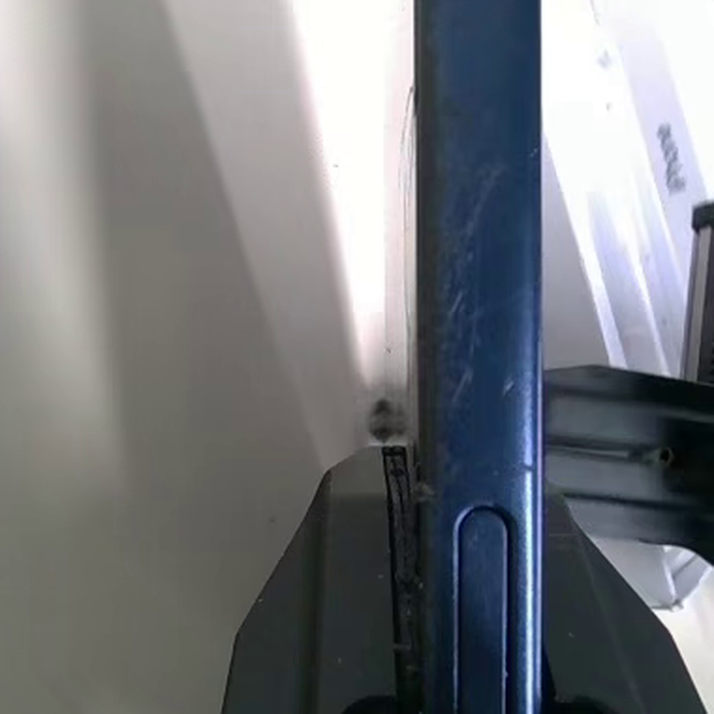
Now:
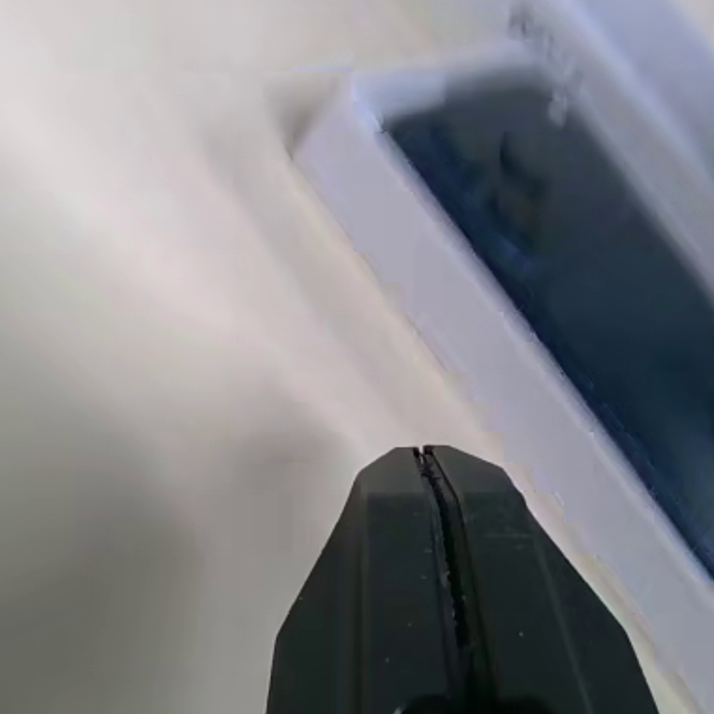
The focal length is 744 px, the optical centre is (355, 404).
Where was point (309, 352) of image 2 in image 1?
[576, 260]
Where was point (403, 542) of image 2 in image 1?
on the gripper
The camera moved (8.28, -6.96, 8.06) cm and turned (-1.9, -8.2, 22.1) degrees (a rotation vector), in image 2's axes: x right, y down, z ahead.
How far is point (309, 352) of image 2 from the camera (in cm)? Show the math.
Match in image 1: (576, 260)
Lens distortion: small
Corrected for the turn = (576, 260) rotated by (1.9, 8.2, -22.1) degrees = (616, 129)
Parallax in x = 616 - 309 = 307 px
Pixels from centre = 616 - 355 = 261 px
Depth = (focal length × move right - pixels from centre × move ahead) / parallax = (744 × 8.28 - 261 × 8.06) / 307 = (6160.32 - 2103.66) / 307 = 4056.66 / 307 = 13.2 cm
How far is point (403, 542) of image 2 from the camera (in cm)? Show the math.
Match in image 1: it moves with the camera, so can't triangulate
Estimated depth ≈ 6.9 cm
